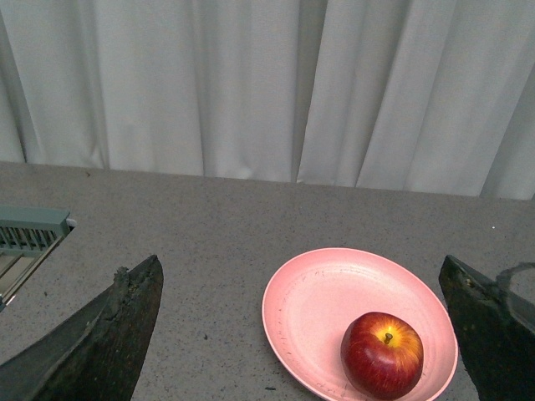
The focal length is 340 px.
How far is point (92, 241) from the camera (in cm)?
52.2
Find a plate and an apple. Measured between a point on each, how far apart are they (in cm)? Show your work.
Plate: at (318, 301), depth ≈ 43.8 cm
Apple: at (383, 354), depth ≈ 30.3 cm
Difference across the image ≈ 4.1 cm
Depth difference = 43.8 - 30.3 = 13.5 cm
Total distance = √(difference across the image² + depth difference²) = √(4.1² + 13.5²) = 14.1 cm
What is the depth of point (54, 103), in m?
0.64
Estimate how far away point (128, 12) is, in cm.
55.0
